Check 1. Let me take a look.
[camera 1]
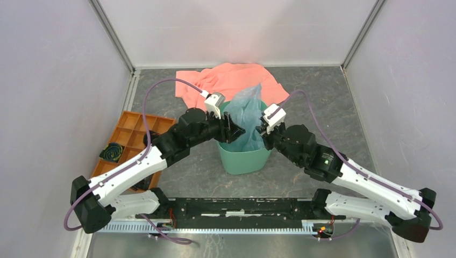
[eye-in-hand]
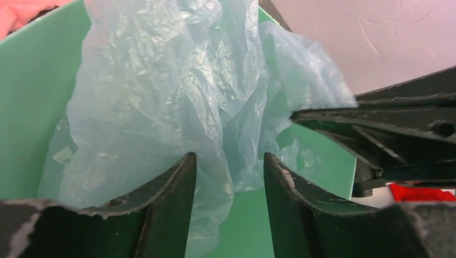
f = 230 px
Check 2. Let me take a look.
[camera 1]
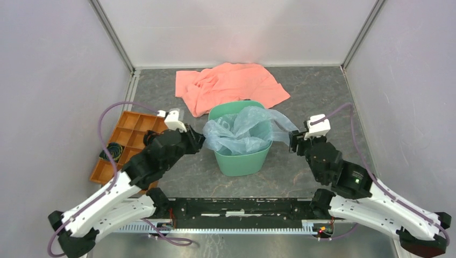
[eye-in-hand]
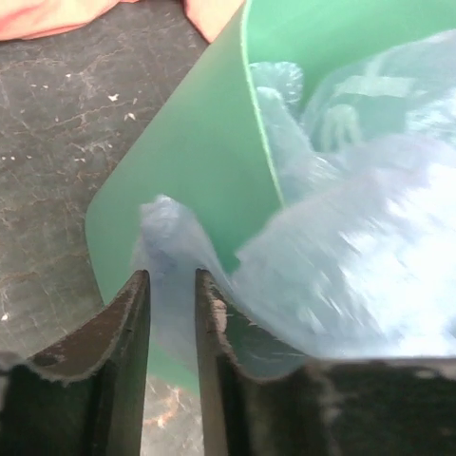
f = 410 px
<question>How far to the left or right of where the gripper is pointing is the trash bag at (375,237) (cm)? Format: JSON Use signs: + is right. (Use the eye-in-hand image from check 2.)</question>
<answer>{"right_cm": 5}</answer>
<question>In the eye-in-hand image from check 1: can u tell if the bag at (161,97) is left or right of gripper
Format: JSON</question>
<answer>{"value": "left"}</answer>
